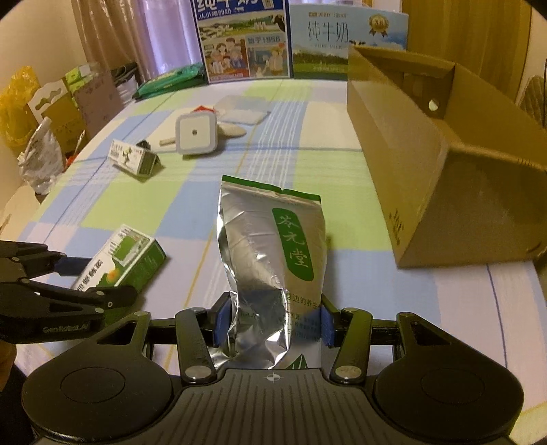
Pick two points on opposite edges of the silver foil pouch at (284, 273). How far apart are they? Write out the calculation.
Actual size ≈ 5.0 cm
Edges: (226, 271), (323, 275)
Size in pixels = √((323 - 226)² + (275 - 271)²) = 97 px
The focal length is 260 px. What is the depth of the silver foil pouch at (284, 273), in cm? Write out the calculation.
Distance from the camera = focal length × actual size / size in pixels = 260 × 5.0 / 97 = 13.4 cm
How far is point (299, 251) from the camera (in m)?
0.13
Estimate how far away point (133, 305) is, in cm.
21.3
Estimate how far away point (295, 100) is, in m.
0.46
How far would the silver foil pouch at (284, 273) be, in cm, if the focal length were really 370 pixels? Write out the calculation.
Distance from the camera = focal length × actual size / size in pixels = 370 × 5.0 / 97 = 19.1 cm
